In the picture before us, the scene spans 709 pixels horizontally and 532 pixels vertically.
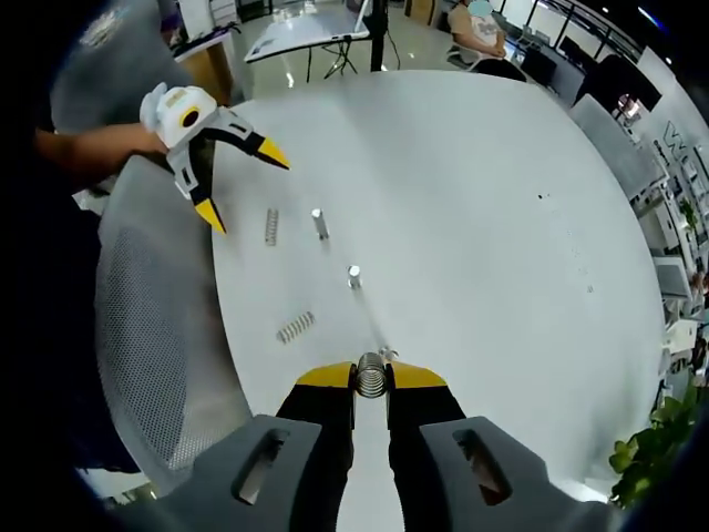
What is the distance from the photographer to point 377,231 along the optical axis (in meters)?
0.315

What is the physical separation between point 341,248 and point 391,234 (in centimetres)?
7.0

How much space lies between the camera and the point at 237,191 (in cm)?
33.7

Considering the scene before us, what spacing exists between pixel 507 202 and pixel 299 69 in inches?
99.00

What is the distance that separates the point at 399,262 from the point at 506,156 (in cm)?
34.1

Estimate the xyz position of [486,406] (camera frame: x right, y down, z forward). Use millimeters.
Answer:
(164, 194, 235)

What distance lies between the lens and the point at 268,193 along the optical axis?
13.17 inches

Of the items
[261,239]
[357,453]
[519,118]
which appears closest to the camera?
[357,453]

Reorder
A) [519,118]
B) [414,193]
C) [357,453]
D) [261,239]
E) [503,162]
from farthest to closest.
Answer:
[519,118] > [503,162] > [414,193] > [261,239] > [357,453]

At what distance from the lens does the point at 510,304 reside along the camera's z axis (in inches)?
11.16

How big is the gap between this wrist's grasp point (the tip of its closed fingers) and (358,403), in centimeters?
15.7

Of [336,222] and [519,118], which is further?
[519,118]

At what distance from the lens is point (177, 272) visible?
254 millimetres

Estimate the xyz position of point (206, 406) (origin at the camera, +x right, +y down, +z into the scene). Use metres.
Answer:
(-0.190, 0.177, 0.194)

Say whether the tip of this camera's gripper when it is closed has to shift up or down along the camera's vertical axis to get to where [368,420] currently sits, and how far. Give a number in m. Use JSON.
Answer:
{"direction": "down", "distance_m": 0.129}

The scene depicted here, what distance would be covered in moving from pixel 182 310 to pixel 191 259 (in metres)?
0.083

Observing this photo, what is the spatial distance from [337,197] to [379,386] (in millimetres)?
279

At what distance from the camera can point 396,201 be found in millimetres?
332

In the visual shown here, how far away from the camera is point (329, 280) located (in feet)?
0.952

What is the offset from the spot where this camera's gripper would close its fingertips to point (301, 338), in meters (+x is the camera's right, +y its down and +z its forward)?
(-0.078, 0.033, 0.139)

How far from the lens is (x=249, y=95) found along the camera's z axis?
1600 mm

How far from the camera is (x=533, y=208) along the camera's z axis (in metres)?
0.343

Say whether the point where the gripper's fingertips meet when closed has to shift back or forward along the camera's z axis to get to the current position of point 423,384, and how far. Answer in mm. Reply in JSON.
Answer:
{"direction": "back", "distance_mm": 43}

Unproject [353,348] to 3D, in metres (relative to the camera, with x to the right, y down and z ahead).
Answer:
(-0.011, 0.104, 0.263)

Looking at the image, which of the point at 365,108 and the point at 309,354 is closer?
the point at 309,354

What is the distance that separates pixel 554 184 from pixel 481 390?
45.3 centimetres

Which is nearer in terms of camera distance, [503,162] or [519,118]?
[503,162]
